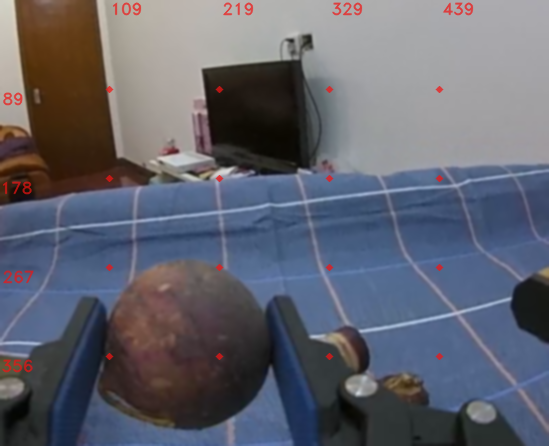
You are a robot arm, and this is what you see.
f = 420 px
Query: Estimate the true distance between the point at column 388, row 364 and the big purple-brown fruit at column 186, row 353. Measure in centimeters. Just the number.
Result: 20.3
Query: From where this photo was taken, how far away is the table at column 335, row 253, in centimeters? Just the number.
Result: 40.7
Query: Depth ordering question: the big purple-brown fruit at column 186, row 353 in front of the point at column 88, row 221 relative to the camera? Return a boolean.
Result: true
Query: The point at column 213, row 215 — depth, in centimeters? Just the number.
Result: 42.4
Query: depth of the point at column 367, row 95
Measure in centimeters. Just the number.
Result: 150.4
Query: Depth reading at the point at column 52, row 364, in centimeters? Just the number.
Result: 7.9
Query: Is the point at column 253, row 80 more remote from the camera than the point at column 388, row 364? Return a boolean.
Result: true
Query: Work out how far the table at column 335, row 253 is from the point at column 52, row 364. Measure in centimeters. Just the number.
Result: 34.5
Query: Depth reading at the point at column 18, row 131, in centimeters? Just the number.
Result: 326.7
